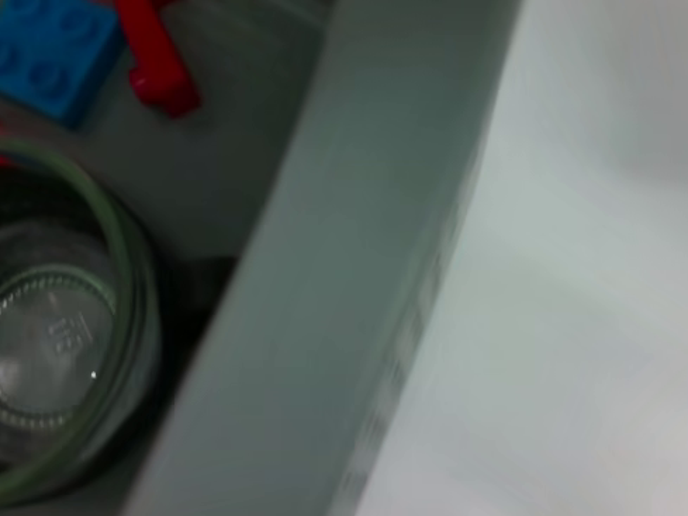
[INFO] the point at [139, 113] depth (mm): 229
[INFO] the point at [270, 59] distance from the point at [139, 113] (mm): 38
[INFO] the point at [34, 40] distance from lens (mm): 227
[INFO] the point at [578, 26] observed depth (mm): 228
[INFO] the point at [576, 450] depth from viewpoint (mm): 203
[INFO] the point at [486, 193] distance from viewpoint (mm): 220
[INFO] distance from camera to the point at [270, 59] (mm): 229
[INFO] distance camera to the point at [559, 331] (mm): 210
